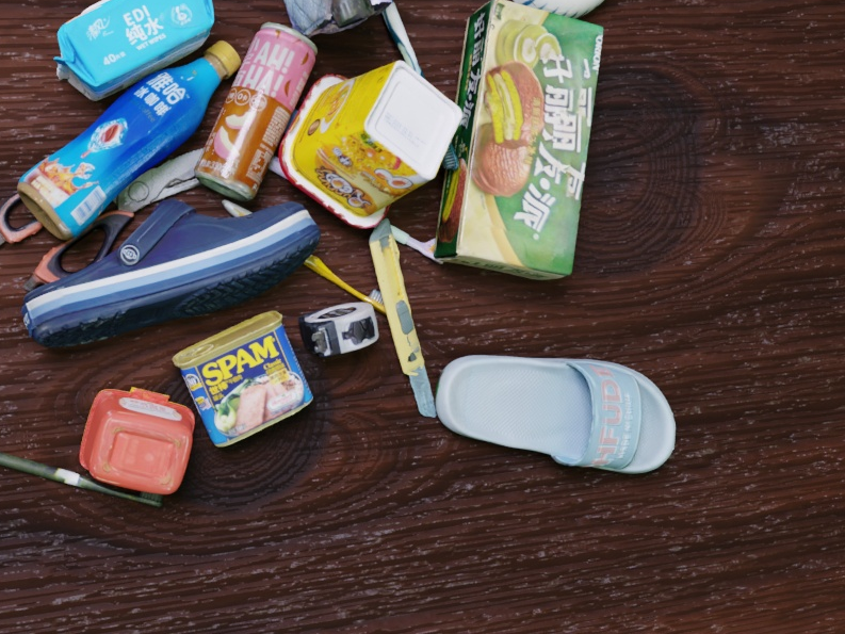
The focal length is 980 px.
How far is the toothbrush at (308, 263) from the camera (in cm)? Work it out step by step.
Edge pixels: (222, 200), (385, 312)
Actual size across the view ≈ 18.0 cm
Size in the image = √((385 − 222)² + (312 − 200)²) = 198 px
Distance from the camera = focal length × actual size ÷ size in the image = 980 × 18.0 ÷ 198 = 89.1 cm
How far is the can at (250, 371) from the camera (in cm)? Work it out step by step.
Edge pixels: (193, 401), (295, 353)
Actual size across the view ≈ 9.9 cm
Size in the image = √((295 − 193)² + (401 − 353)²) = 113 px
Distance from the camera = focal length × actual size ÷ size in the image = 980 × 9.9 ÷ 113 = 85.9 cm
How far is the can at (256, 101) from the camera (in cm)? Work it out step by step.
Edge pixels: (293, 28), (218, 193)
Actual size across the view ≈ 15.6 cm
Size in the image = √((293 − 218)² + (193 − 28)²) = 181 px
Distance from the camera = focal length × actual size ÷ size in the image = 980 × 15.6 ÷ 181 = 84.5 cm
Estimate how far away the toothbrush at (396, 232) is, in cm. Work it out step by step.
Edge pixels: (272, 161), (435, 250)
Actual size across the view ≈ 17.0 cm
Size in the image = √((435 − 272)² + (250 − 161)²) = 186 px
Distance from the camera = focal length × actual size ÷ size in the image = 980 × 17.0 ÷ 186 = 89.6 cm
